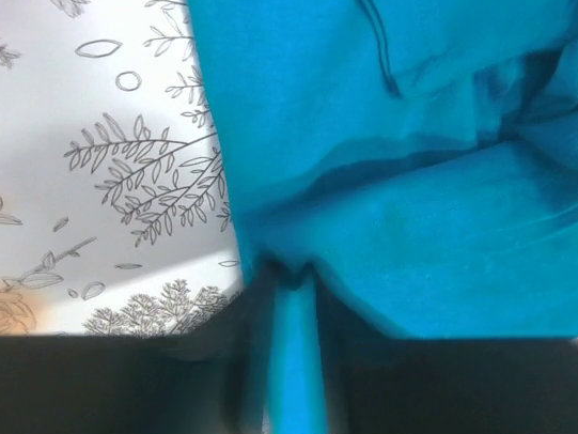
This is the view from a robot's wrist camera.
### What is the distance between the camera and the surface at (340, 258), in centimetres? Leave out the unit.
16.8

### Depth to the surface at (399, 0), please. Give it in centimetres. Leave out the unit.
13.0

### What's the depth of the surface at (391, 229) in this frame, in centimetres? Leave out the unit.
16.4

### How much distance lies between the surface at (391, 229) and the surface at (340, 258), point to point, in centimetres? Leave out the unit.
2.3

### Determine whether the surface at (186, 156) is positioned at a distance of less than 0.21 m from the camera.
yes

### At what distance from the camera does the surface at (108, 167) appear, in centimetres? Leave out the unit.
13.1

